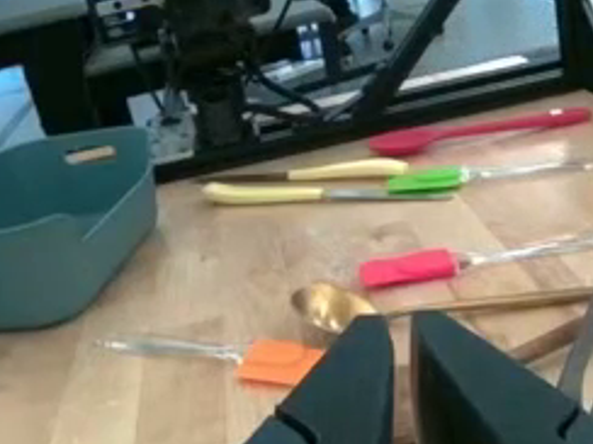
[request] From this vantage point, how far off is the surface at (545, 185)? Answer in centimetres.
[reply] 58.7
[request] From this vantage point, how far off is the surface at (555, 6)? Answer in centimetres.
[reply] 76.7
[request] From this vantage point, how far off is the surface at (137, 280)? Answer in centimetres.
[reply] 58.2
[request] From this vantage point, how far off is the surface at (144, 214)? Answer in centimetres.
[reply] 63.6
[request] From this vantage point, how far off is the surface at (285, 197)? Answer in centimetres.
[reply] 66.7
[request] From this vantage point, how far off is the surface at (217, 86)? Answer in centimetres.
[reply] 75.7
